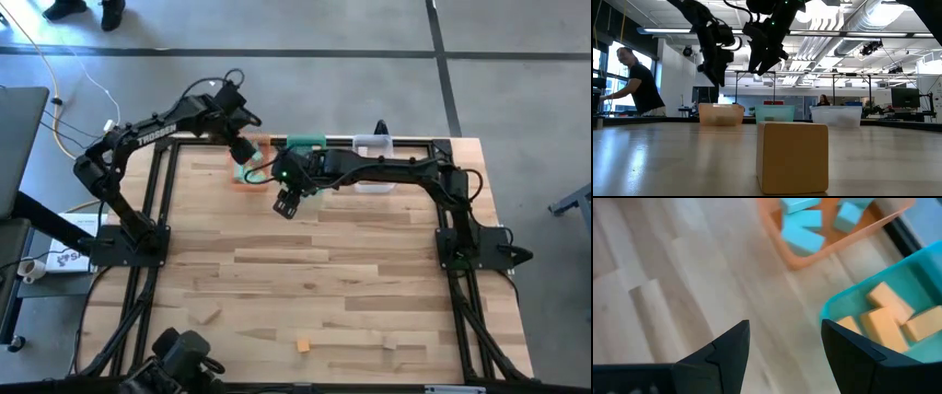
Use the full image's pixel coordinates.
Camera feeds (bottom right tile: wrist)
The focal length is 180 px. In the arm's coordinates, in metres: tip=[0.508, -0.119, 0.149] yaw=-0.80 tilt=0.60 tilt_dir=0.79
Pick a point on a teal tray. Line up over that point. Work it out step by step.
Teal tray: pixel (833, 309)
Spot straight below the gripper: (779, 334)
Offset right in the image ≈ 0.082 m
Offset up in the image ≈ 0.037 m
Image right, in the arm's axes = (cos(yaw), sin(yaw)) = (cos(-0.80), sin(-0.80)) = (0.697, -0.717)
Image up, in the arm's axes = (-sin(yaw), cos(yaw)) = (0.717, 0.697)
Move = offset right × image right + offset up × image up = 0.082 × (0.697, -0.717) + 0.037 × (0.717, 0.697) = (0.084, -0.033) m
Target = tip + move = (0.508, -0.119) + (0.084, -0.033) = (0.592, -0.152) m
Distance to move = √(0.084² + (-0.033)²) = 0.090 m
Lined up before moving (within 0.02 m)? 0.090 ≥ 0.02, so no
